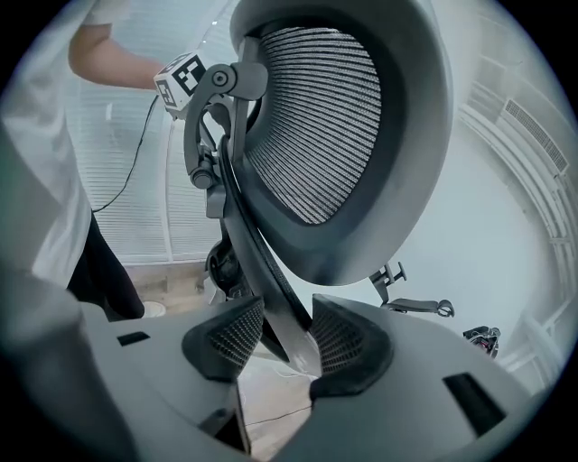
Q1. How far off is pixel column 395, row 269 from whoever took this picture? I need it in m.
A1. 1.613 m.

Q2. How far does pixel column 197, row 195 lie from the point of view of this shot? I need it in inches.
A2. The depth is 23.1 in.

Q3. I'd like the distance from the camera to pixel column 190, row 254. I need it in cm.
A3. The camera is 82.9 cm from pixel column 190, row 254.

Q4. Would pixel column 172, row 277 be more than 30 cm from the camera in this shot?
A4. yes

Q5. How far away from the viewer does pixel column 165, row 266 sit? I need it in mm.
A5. It's roughly 781 mm from the lens.

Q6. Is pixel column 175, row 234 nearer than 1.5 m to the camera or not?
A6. yes

